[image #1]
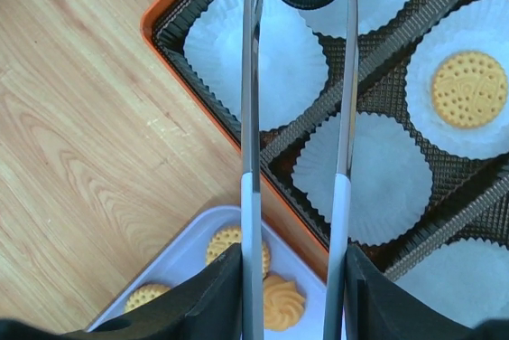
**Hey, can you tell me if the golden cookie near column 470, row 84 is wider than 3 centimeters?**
yes

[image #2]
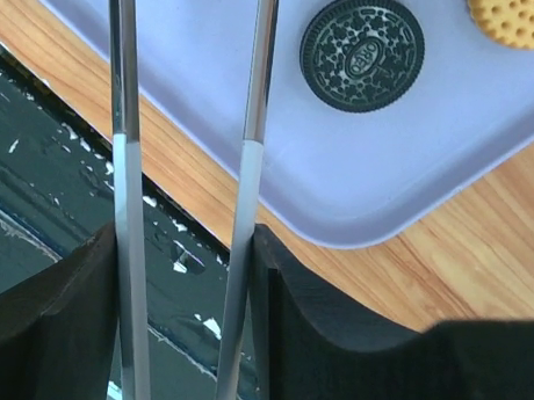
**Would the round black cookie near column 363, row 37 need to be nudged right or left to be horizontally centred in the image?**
left

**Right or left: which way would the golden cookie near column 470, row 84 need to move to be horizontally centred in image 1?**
left

